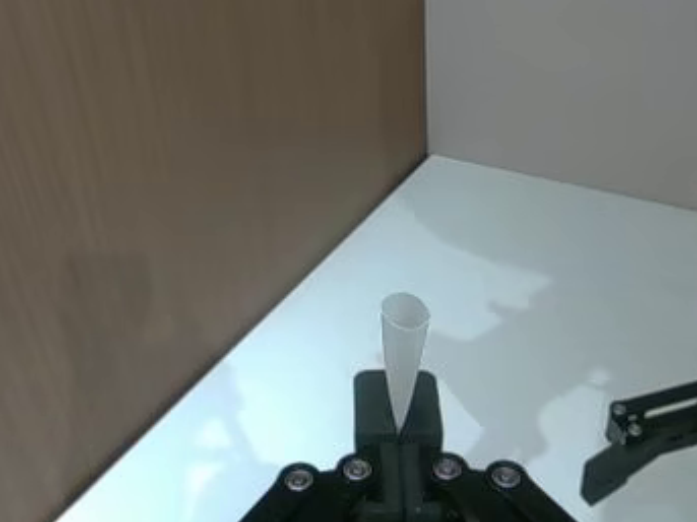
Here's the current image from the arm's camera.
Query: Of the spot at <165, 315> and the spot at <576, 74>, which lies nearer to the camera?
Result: spot at <165, 315>
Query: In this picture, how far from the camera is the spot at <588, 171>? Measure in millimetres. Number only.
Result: 791
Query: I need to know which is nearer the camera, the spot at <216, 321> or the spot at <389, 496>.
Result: spot at <389, 496>
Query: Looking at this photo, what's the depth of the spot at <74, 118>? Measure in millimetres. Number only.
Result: 448
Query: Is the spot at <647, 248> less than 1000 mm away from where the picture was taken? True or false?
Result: true
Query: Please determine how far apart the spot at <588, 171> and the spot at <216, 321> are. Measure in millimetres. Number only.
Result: 403
